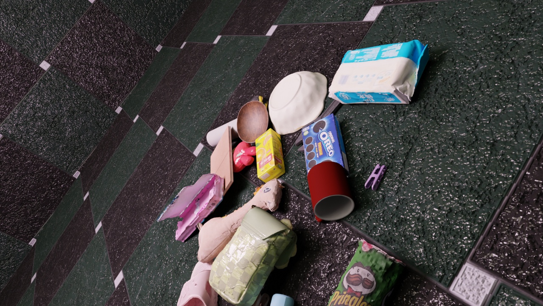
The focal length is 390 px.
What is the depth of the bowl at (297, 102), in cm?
99.8
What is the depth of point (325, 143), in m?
0.80
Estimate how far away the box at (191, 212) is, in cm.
103.3
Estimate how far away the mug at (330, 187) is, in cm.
72.7
